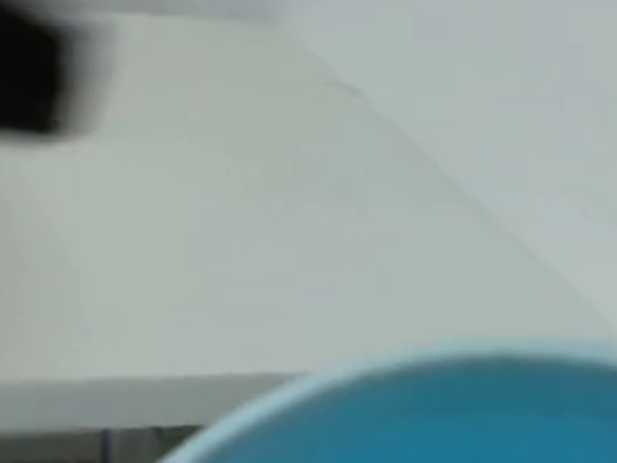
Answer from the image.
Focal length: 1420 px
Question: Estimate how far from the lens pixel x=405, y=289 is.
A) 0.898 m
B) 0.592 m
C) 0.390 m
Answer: A)

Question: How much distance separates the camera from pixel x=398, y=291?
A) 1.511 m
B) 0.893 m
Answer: B)

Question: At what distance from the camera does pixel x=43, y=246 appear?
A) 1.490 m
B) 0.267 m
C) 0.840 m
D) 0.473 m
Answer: C)

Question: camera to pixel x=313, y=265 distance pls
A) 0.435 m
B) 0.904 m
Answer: B)

